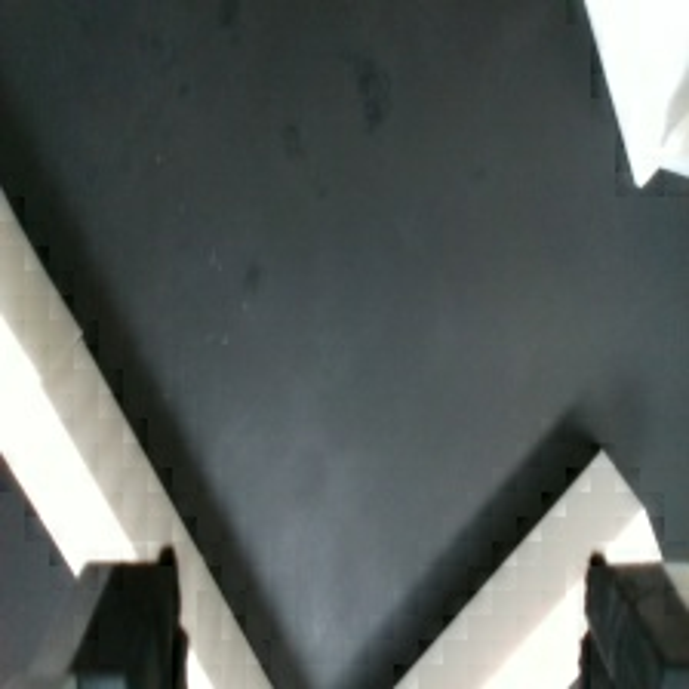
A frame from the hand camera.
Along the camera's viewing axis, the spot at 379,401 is 7.9 in out.
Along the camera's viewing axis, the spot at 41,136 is 7.0 in out.
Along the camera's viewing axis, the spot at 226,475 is 7.9 in out.
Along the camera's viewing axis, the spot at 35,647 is 8.3 in out.
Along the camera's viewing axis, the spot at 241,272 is 7.4 in out.
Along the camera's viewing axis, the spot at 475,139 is 7.3 in out.
